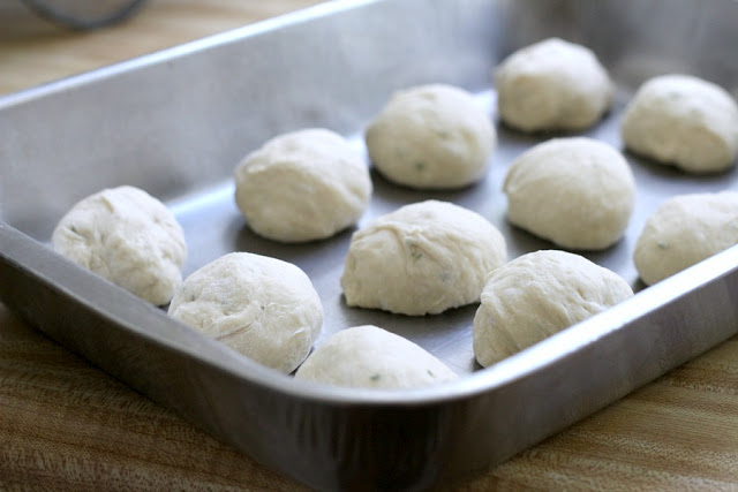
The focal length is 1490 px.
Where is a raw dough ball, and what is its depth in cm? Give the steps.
Position in the image: (421, 259)
Edge pixels: (341, 278), (504, 240)
Size in pixels = sqrt((504 - 341)^2 + (278 - 240)^2) = 167 px
Real size: about 6.3 cm
Depth = focal length * real size / size in pixels = 1490 * 6.3 / 167 = 56.2 cm
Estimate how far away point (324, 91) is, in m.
0.672
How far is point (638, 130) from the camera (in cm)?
66.7
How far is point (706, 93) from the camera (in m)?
0.668
